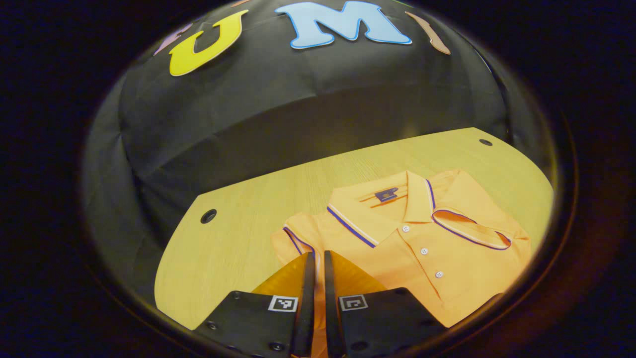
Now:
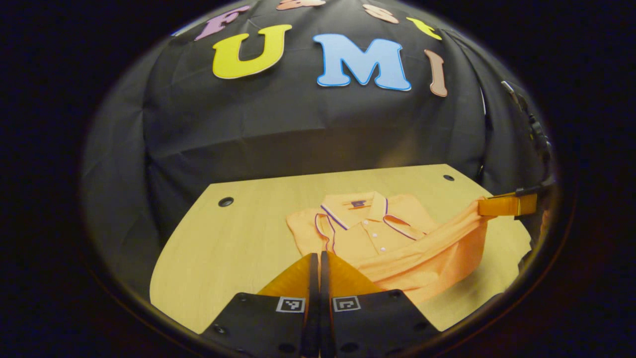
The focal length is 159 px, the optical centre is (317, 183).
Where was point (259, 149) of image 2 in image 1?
[238, 142]
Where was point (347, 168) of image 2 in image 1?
[359, 146]
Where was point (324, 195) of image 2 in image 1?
[331, 188]
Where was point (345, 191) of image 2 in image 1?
[362, 178]
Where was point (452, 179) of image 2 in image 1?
[490, 143]
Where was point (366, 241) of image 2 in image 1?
[415, 266]
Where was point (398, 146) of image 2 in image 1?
[418, 109]
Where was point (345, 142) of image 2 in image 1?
[348, 111]
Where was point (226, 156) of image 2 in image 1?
[205, 160]
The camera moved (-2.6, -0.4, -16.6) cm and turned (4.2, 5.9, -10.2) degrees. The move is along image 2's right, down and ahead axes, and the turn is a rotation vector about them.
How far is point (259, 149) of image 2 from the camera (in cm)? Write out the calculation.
Same point in image 1: (238, 142)
Lens distortion: too large to triangulate
Depth ~ 55.3 cm
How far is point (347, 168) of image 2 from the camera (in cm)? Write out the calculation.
Same point in image 1: (359, 146)
Lens distortion: too large to triangulate
Depth ~ 61.3 cm
